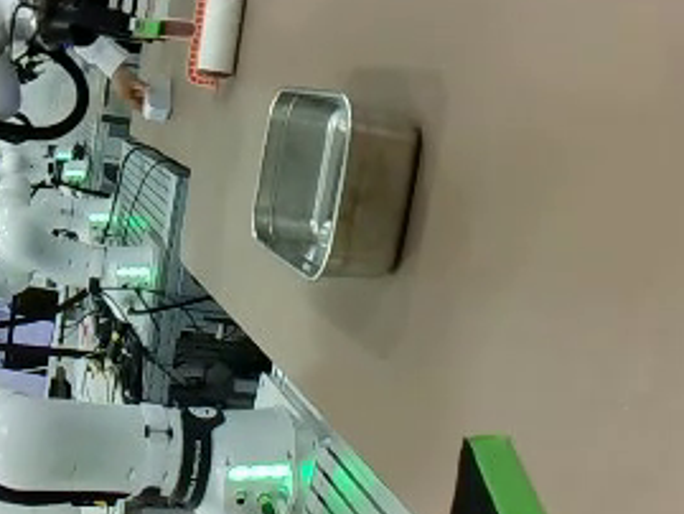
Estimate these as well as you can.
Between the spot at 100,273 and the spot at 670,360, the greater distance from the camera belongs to the spot at 100,273.
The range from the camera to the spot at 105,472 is 1027 millimetres.
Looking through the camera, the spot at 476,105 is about 549 millimetres away.
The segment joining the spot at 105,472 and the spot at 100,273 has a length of 1217 millimetres.
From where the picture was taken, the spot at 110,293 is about 2332 millimetres away.
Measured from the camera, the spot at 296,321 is 791 millimetres away.
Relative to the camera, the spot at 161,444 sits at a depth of 1058 millimetres.
